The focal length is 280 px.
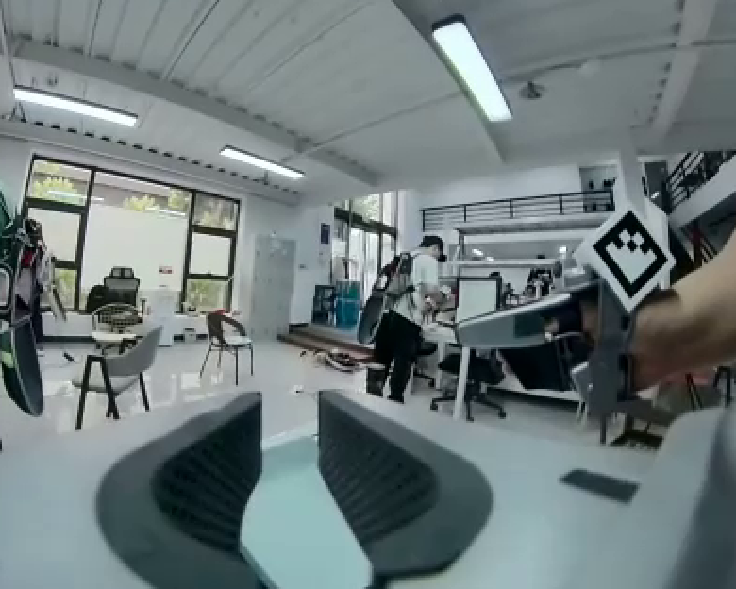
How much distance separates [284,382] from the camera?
2.762 metres

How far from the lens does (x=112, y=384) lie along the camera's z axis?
3.591ft

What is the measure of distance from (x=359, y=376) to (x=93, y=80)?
3.899m

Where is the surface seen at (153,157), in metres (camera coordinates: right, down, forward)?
(-2.864, -1.878, 2.873)

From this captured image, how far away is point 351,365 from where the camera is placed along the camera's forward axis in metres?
3.322

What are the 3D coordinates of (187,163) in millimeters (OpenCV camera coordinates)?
(-2526, -1896, 3252)

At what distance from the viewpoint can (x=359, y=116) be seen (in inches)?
102.15

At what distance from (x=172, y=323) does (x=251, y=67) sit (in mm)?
3170

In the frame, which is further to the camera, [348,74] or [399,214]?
[399,214]

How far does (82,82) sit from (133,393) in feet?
9.574

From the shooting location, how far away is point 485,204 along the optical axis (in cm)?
382.6

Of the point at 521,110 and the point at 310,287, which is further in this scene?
the point at 310,287

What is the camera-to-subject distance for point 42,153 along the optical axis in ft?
5.766

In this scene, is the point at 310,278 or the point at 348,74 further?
the point at 310,278

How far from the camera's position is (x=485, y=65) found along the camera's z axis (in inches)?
58.63

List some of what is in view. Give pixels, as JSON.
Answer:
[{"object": "pan", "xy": [304, 550]}]

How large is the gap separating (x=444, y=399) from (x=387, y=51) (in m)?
2.959

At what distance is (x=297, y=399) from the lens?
8.082 ft
